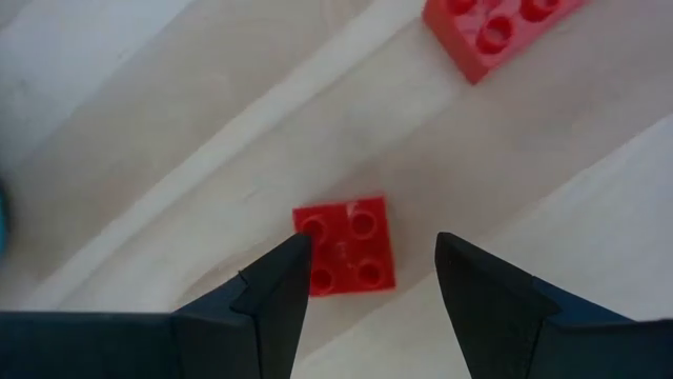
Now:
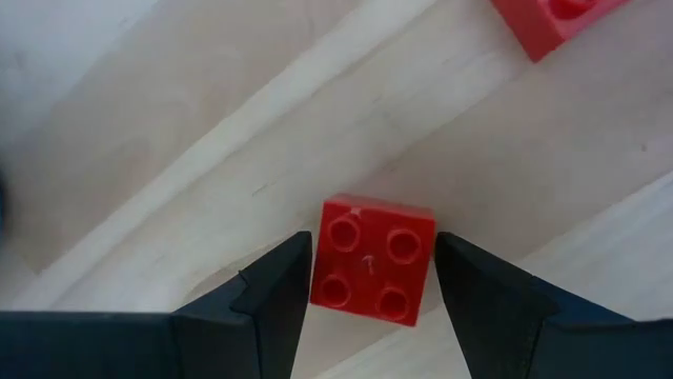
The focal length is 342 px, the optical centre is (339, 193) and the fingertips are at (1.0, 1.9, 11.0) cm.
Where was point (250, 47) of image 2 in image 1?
[237, 74]
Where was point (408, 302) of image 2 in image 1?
[381, 269]
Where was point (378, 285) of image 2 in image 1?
[353, 264]
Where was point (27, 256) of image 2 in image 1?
[30, 266]
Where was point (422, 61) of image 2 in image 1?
[382, 84]
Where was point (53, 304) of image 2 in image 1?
[57, 306]
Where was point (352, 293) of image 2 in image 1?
[335, 276]
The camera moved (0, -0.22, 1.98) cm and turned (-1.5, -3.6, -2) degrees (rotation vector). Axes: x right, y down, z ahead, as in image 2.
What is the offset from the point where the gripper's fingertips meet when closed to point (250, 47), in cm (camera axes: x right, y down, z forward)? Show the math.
In image 1: (237, 74)
Lens distortion: small
Without the rotation = (237, 74) rotated by (1.5, 3.6, 2) degrees = (263, 63)
Parallax in y = 63 - 47 = 16 px
Pixels from centre = 63 - 193 = -130 px
Depth = (focal length × move down - pixels from centre × move ahead) / parallax = (342 × (-0.22) - (-130) × 1.98) / 16 = (-75.24 - (-257.4)) / 16 = 182.16 / 16 = 11.4 cm
Right of the camera = (x - centre x) × depth / focal length = (250 - 339) × 11.4 / 342 = -3.0 cm
Down from the camera = (y - centre y) × depth / focal length = (47 - 193) × 11.4 / 342 = -4.9 cm
Offset = (right, down, depth) - fingertips = (-3.0, -4.9, 11.4) - (1.0, 1.9, 11.0) = (-4.0, -6.8, 0.4) cm
Is that point where the fingertips would close? no
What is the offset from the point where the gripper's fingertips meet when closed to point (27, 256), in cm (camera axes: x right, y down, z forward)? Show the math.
In image 1: (30, 266)
Lens distortion: small
Without the rotation = (30, 266) rotated by (1.5, 3.6, 2) degrees = (66, 243)
Parallax in x = 66 - 27 = 39 px
Pixels from centre = 66 - 339 = -273 px
Depth = (focal length × move right - pixels from centre × move ahead) / parallax = (342 × 0 - (-273) × 1.98) / 39 = (0 - (-540.54)) / 39 = 540.54 / 39 = 13.9 cm
Right of the camera ≈ -12.9 cm
Down from the camera ≈ 2.6 cm
Offset = (right, down, depth) - fingertips = (-12.9, 2.6, 13.9) - (1.0, 1.9, 11.0) = (-13.9, 0.7, 2.9) cm
Is that point where the fingertips would close? no
